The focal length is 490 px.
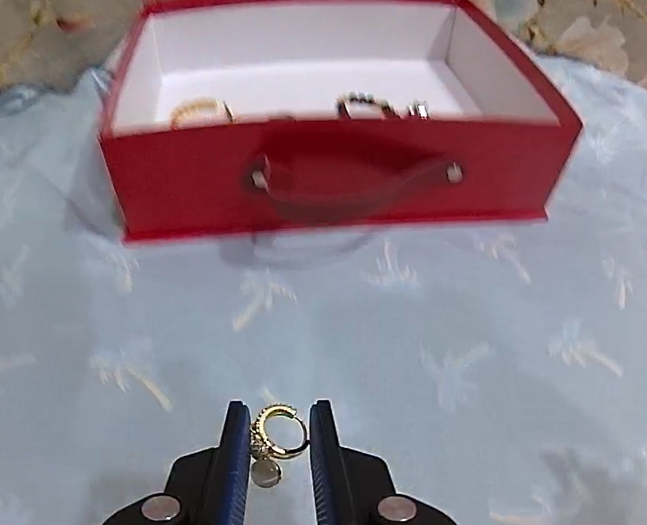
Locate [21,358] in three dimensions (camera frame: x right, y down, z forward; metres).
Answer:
(-0.174, 0.054, 0.241)

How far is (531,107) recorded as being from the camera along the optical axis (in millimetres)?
367

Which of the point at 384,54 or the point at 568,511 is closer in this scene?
the point at 568,511

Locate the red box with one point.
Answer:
(341, 185)

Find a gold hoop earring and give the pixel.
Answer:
(278, 435)

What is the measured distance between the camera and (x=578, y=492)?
0.203 metres

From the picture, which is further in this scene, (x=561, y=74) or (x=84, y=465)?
(x=561, y=74)

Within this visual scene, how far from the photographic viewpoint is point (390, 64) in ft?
1.658

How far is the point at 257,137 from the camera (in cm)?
28.0

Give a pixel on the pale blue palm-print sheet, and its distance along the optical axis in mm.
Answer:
(437, 328), 281 mm

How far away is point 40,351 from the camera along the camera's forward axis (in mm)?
246

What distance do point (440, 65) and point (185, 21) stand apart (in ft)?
0.916

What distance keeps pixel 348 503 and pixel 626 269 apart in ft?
1.144

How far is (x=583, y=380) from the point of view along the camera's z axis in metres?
0.256

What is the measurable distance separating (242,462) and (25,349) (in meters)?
0.215

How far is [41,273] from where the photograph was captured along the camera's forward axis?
29.1cm

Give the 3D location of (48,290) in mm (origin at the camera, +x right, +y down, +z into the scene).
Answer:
(-177, 17, 281)

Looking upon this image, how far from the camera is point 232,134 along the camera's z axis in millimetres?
275

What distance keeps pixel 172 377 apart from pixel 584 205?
1.183 feet

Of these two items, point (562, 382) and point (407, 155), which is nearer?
point (562, 382)
